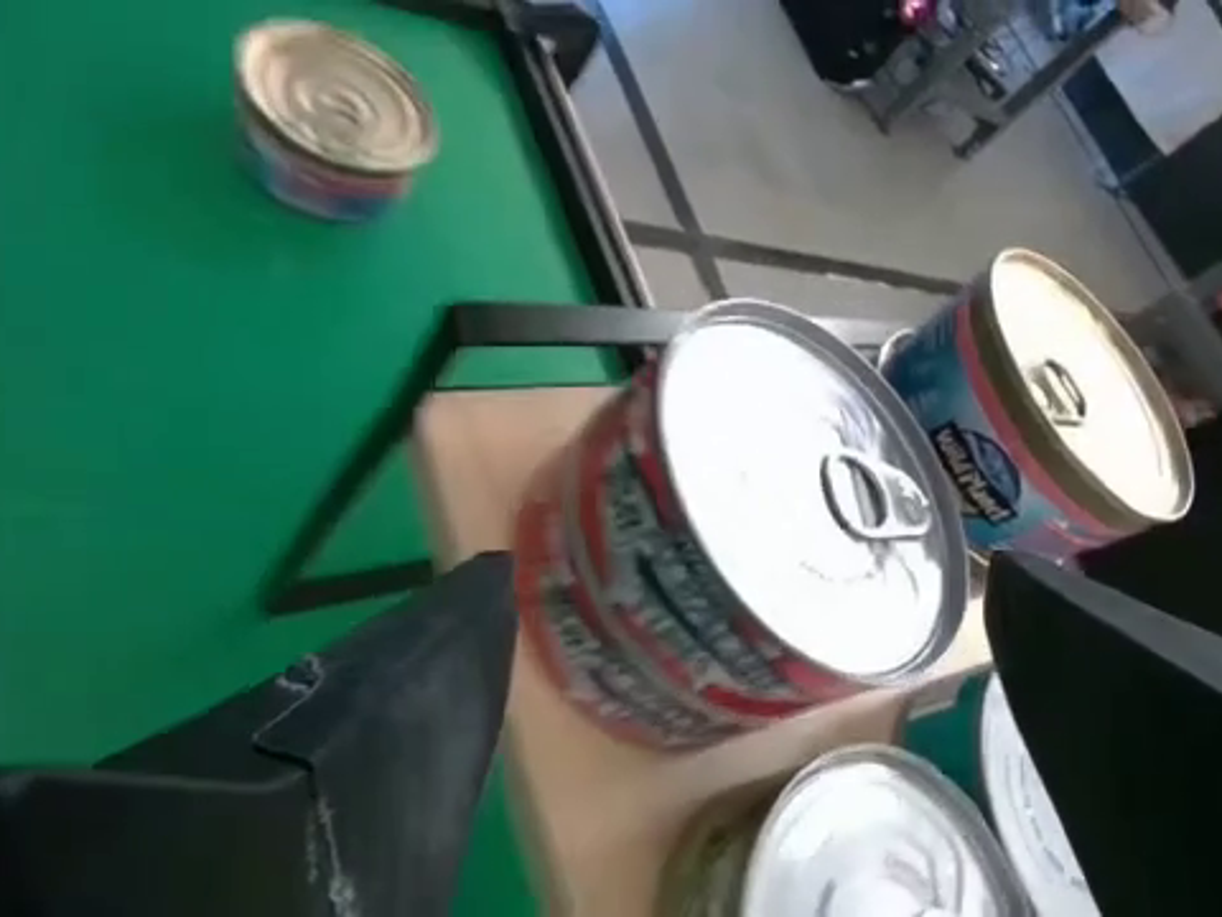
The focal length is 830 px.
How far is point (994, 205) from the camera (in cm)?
340.3
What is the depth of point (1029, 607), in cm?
9.5
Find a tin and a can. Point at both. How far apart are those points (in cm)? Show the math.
Tin: pixel (337, 126), depth ~ 36.1 cm
Can: pixel (1022, 378), depth ~ 20.4 cm
Difference in the image plane ~ 26.8 cm
Depth difference = 36.1 - 20.4 = 15.7 cm
Total distance = sqrt(difference in the image plane**2 + depth difference**2) = sqrt(26.8**2 + 15.7**2) = 31.1 cm
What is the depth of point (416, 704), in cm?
7.3
